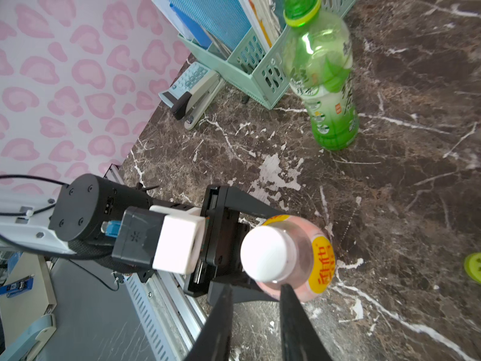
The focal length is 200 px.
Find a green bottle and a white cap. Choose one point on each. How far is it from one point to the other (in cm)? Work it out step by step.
Green bottle: at (317, 54), depth ≈ 18.2 cm
White cap: at (267, 247), depth ≈ 11.9 cm
Offset in the image plane ≈ 15.1 cm
Depth offset = 18.2 − 11.9 = 6.3 cm
Total distance = √(offset in the image plane² + depth offset²) = √(15.1² + 6.3²) = 16.4 cm
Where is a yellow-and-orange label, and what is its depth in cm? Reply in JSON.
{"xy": [323, 266], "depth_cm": 15.1}
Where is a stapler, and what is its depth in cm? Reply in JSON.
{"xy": [195, 88], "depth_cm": 49.5}
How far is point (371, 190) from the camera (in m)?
0.292
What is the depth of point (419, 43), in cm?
31.8
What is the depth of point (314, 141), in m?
0.356
